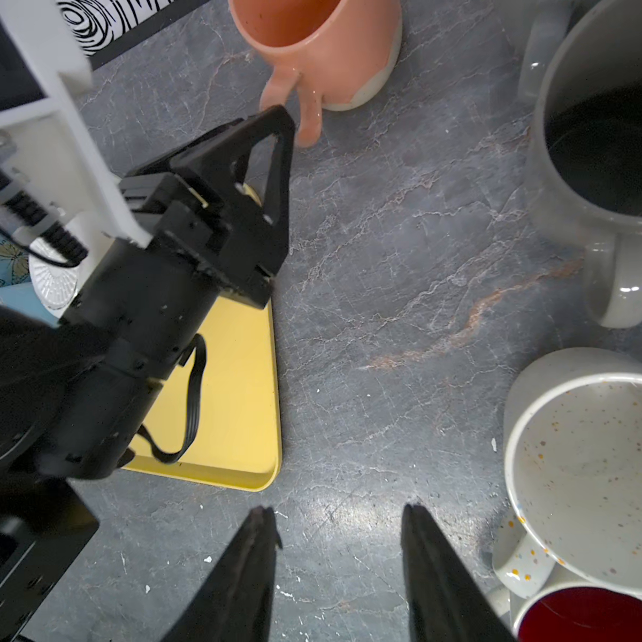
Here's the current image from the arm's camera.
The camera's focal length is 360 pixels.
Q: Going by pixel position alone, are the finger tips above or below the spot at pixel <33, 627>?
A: Above.
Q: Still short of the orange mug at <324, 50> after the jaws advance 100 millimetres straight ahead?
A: Yes.
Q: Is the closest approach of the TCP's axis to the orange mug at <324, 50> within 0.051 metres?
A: No.
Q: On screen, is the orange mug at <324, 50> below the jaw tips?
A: No.
